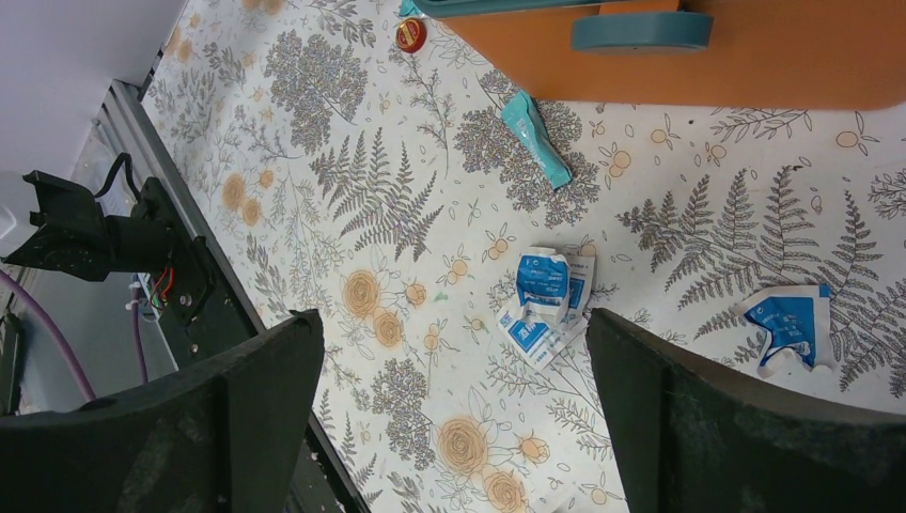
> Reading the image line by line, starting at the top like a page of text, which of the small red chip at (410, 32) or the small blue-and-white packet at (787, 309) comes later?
The small blue-and-white packet.
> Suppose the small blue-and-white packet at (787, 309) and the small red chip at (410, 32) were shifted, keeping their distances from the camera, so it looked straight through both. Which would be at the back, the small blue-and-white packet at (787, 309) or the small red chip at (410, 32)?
The small red chip.
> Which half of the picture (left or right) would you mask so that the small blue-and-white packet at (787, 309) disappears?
Right.
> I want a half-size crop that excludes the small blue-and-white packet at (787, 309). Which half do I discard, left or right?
Right.
